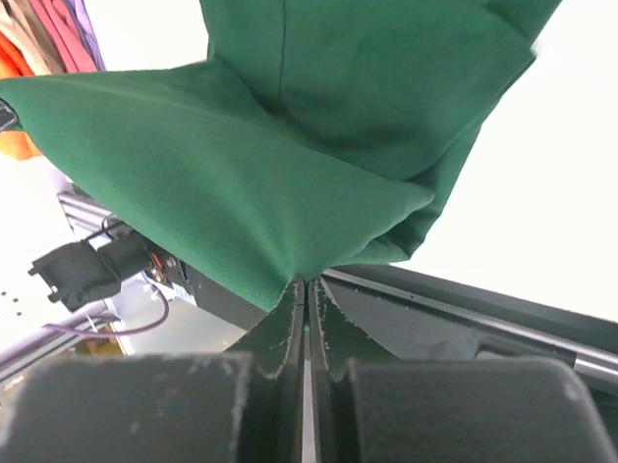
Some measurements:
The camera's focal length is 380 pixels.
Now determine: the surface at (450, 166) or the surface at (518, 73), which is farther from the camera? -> surface at (450, 166)
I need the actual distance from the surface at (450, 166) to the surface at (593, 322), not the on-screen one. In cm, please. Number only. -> 14.7
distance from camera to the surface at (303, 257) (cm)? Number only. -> 15.6
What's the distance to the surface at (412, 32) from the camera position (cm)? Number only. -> 23.4
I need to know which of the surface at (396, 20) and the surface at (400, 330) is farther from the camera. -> surface at (400, 330)
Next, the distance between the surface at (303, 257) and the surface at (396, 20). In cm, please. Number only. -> 17.2
